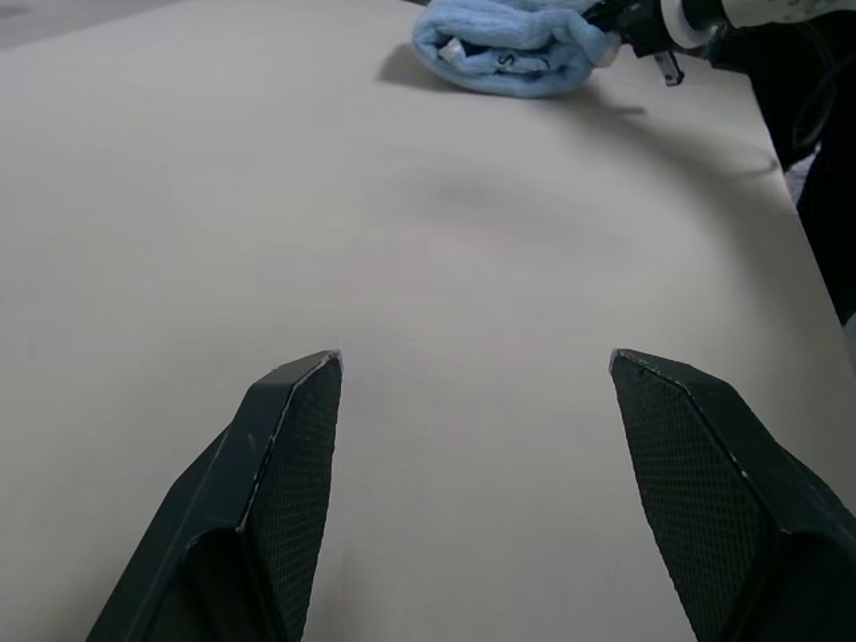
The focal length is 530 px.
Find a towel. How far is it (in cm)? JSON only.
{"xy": [507, 47], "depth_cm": 40.4}
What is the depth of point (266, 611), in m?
0.06
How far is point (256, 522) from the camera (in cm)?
6.0
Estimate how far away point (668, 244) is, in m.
0.29
